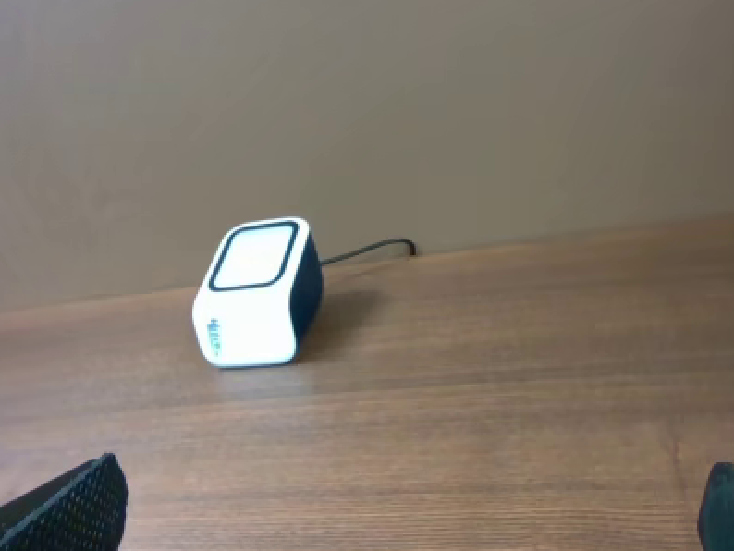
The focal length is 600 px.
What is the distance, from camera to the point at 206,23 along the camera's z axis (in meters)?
0.577

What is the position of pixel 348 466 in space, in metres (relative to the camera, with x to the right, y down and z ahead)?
(-0.011, 0.120, 0.380)

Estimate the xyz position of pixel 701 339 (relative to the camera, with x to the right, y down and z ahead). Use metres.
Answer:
(0.236, 0.045, 0.405)

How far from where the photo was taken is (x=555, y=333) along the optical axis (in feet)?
1.496

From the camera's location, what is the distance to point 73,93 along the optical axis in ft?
2.091

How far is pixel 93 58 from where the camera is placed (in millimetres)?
614

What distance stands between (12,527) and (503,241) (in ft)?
1.921

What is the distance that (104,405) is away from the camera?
0.526 metres

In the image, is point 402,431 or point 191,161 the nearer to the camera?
point 402,431

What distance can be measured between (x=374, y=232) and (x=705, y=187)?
1.098 feet

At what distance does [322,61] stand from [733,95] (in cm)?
37.9

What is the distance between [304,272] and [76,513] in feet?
1.466

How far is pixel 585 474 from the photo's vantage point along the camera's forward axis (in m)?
0.327

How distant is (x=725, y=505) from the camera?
3.32 inches

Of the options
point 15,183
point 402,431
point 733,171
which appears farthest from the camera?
point 15,183

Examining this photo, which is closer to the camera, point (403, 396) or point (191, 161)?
point (403, 396)

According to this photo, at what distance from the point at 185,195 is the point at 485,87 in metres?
0.340

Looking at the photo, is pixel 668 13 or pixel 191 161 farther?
pixel 191 161

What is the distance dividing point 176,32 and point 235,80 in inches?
2.72

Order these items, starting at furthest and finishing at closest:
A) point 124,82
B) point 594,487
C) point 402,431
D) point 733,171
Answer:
point 124,82 > point 733,171 > point 402,431 > point 594,487

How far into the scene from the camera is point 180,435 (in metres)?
0.458

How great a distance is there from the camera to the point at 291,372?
498mm

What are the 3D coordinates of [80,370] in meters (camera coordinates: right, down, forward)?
(-0.273, 0.091, 0.596)
